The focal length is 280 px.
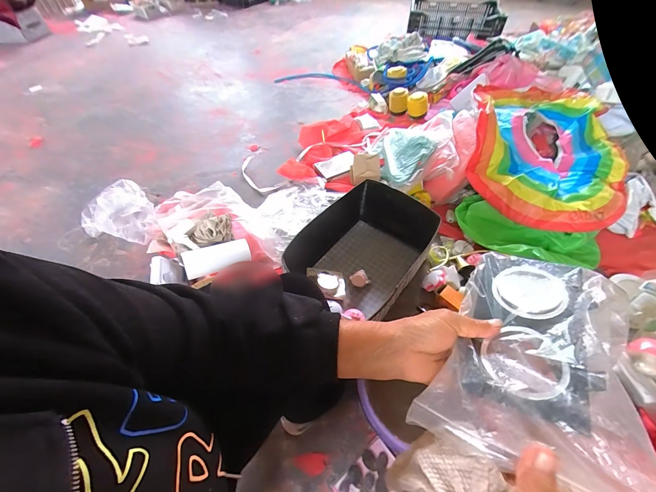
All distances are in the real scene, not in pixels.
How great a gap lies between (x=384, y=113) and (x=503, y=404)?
168.5 centimetres

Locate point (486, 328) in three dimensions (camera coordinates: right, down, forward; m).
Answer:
(0.153, 0.079, 0.273)

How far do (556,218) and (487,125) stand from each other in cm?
37.1

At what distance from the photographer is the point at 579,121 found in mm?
1116

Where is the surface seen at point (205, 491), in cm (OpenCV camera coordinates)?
(-9.8, 19.5, 22.5)

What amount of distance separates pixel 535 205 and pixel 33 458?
1146 millimetres

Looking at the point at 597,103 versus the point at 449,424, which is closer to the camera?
the point at 449,424

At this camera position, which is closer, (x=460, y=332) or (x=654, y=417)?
(x=460, y=332)

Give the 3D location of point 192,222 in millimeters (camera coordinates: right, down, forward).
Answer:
(-417, -71, 869)

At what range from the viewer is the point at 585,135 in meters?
1.106

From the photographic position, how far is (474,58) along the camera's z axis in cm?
145.2

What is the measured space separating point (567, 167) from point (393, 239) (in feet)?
2.340

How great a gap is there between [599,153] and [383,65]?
1505mm

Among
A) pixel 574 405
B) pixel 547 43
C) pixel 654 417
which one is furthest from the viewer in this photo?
pixel 547 43

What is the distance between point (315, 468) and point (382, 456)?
150mm

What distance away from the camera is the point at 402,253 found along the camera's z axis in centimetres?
96.7

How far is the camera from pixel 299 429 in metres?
0.615

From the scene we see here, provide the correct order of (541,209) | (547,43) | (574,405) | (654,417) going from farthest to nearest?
(547,43), (541,209), (654,417), (574,405)

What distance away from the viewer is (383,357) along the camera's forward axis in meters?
0.276

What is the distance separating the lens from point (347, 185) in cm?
116.3

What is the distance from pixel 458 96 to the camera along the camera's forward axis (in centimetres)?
147.3

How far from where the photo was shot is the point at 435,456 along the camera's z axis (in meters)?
0.224

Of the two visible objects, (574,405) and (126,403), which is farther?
(574,405)
